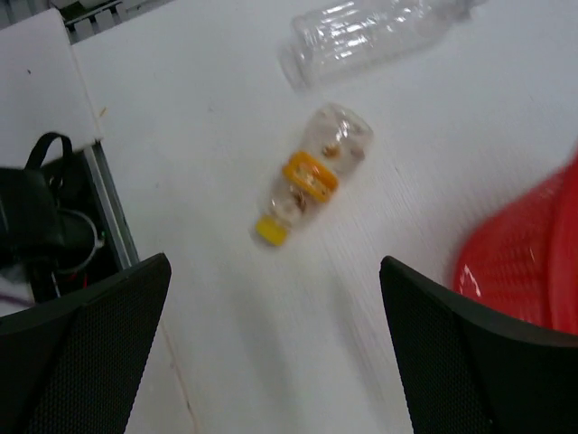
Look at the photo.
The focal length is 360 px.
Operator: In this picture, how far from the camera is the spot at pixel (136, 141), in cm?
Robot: Approx. 40 centimeters
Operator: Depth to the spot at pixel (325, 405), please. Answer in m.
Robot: Approx. 0.35 meters
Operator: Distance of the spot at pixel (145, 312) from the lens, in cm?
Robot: Approx. 12 centimeters
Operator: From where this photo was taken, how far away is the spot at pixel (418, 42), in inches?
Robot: Approx. 15 inches
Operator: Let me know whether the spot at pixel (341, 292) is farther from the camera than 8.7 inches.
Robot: Yes
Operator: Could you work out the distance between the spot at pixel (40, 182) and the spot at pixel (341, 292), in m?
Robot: Approx. 0.29 meters
